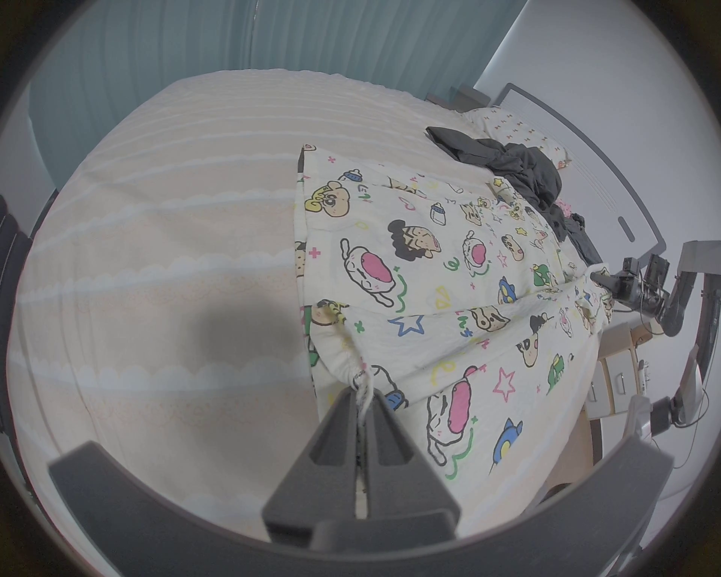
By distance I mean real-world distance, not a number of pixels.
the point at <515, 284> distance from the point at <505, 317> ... 8.8 cm
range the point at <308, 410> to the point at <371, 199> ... 18.6 cm
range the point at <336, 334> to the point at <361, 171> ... 17.7 cm
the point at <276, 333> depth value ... 11.2 cm
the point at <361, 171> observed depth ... 19.2 cm
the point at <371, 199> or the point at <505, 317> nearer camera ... The point at <505, 317>
